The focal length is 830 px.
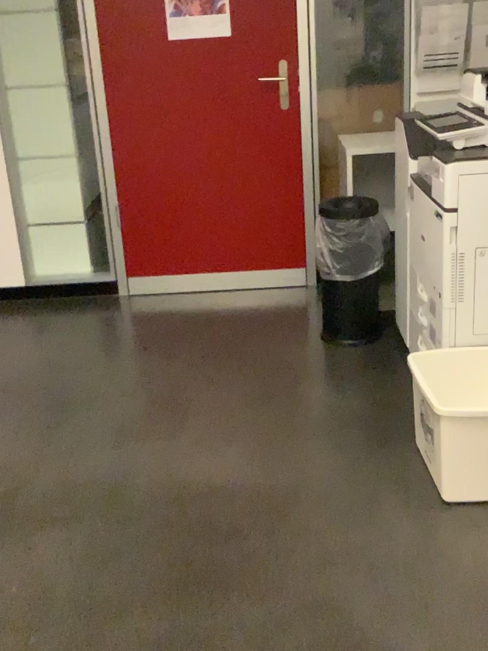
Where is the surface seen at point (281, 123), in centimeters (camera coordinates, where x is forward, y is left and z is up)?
(396, -18, 98)

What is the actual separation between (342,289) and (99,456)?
130cm

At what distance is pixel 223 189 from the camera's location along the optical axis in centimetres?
411

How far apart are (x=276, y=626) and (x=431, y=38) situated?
2748 millimetres

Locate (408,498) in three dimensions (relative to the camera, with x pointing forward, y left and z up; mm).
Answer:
(2456, -482, -505)

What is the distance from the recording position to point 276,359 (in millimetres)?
3448

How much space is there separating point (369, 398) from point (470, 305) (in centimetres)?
56

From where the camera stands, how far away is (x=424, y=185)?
2.67 metres

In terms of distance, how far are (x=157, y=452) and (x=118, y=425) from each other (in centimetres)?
26

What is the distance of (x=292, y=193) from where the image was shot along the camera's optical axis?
13.4ft

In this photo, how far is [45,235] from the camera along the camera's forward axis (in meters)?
4.33

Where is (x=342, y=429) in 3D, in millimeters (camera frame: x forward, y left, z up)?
(2870, -340, -355)

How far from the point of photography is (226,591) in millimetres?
2141

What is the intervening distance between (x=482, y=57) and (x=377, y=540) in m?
2.44

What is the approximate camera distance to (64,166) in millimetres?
4199

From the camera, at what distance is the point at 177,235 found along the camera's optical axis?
4.21 metres

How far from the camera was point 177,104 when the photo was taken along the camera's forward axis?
13.0ft

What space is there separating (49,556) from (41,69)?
259 centimetres
